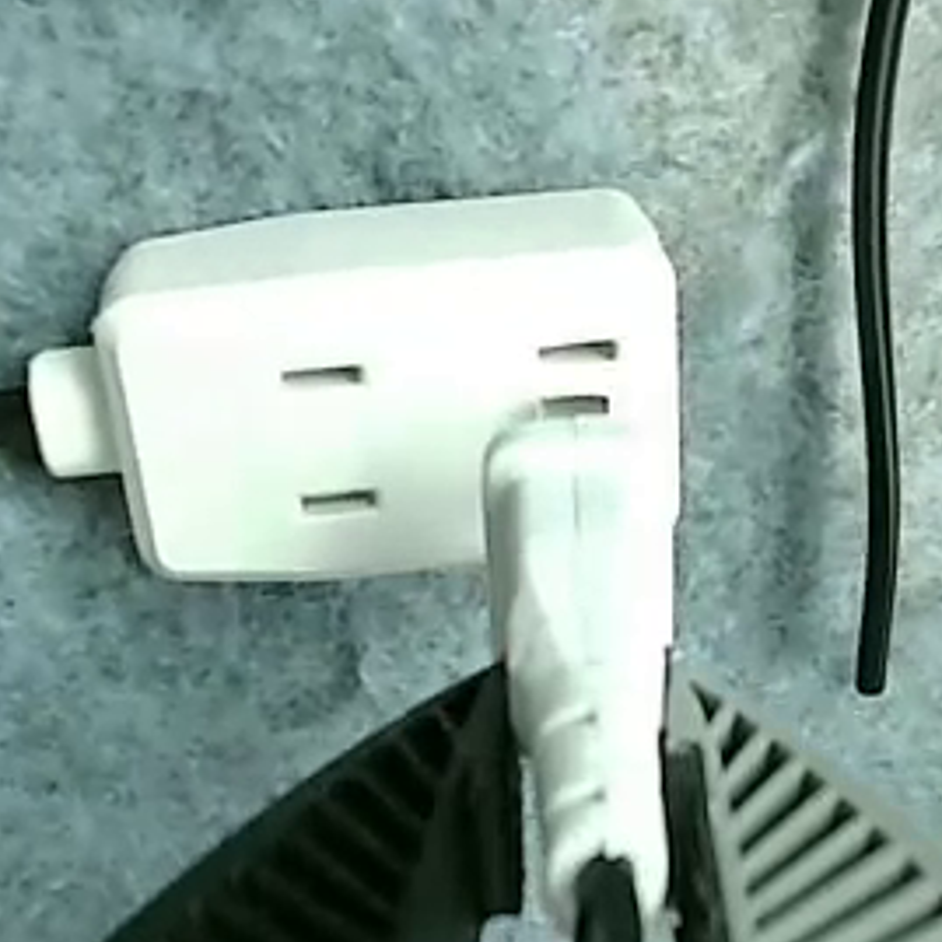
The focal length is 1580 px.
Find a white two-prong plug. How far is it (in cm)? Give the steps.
Pixel: (569, 576)
Opposite edges: (547, 417), (611, 857)
Span in the image = √((611 - 547)² + (857 - 417)²) = 445 px
Actual span ≈ 3.4 cm
Depth = focal length × actual span / span in the image = 1580 × 3.4 / 445 = 12.1 cm
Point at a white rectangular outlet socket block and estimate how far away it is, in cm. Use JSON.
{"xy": [334, 400], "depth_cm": 13.6}
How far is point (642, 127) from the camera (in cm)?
15.2
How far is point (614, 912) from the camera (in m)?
0.103
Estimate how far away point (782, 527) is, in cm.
17.7
